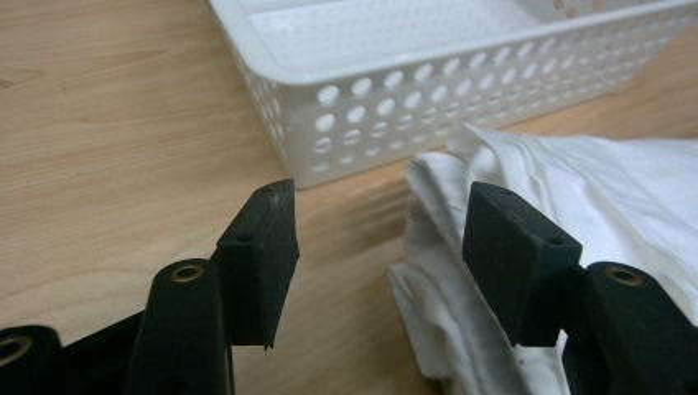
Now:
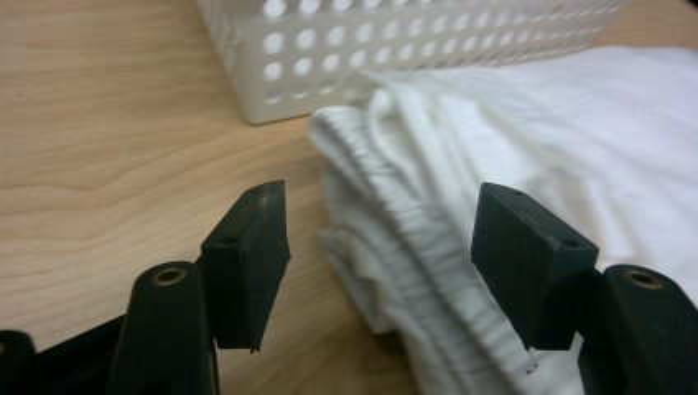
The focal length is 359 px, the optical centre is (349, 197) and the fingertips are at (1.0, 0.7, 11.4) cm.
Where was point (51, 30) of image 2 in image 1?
[101, 102]
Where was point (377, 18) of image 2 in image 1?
[427, 88]
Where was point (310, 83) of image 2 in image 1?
[357, 149]
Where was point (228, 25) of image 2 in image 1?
[278, 106]
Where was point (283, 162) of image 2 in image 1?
[333, 228]
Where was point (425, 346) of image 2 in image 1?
out of view
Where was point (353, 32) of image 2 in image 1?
[401, 102]
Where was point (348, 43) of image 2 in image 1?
[396, 112]
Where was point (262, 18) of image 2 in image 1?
[316, 106]
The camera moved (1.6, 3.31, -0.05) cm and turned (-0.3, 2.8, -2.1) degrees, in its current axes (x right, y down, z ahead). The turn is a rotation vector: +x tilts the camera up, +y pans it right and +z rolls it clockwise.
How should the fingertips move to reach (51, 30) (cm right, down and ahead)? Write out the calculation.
Match in image 1: (101, 102)
Lens distortion: small
Corrected for the turn = (101, 102) rotated by (0.3, -2.8, 2.1) degrees = (78, 87)
Disparity in y = 87 - 30 = 57 px
Pixels from centre = 87 - 197 = -110 px
Depth = (focal length × move down - pixels from centre × move ahead) / disparity = (359 × 3.31 - (-110) × (-0.05)) / 57 = (1188.29 - 5.5) / 57 = 1182.79 / 57 = 20.8 cm
Right of the camera ≈ -17.4 cm
Down from the camera ≈ -9.8 cm
From the fingertips = (right, down, depth) - fingertips = (-17.4, -9.8, 20.8) - (1.0, 0.7, 11.4) = (-18.4, -10.5, 9.4) cm
Is that point where the fingertips would close? no
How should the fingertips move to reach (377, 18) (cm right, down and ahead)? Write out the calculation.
Match in image 1: (427, 88)
Lens distortion: small
Corrected for the turn = (427, 88) rotated by (0.3, -2.8, 2.1) degrees = (413, 90)
Disparity in y = 90 - 18 = 72 px
Pixels from centre = 90 - 197 = -107 px
Depth = (focal length × move down - pixels from centre × move ahead) / disparity = (359 × 3.31 - (-107) × (-0.05)) / 72 = (1188.29 - 5.35) / 72 = 1182.94 / 72 = 16.4 cm
Right of the camera = (x - centre x) × depth / focal length = (377 - 349) × 16.4 / 359 = 1.3 cm
Down from the camera = (y - centre y) × depth / focal length = (18 - 197) × 16.4 / 359 = -8.2 cm
From the fingertips = (right, down, depth) - fingertips = (1.3, -8.2, 16.4) - (1.0, 0.7, 11.4) = (0.3, -8.9, 5.0) cm
Is that point where the fingertips would close? no
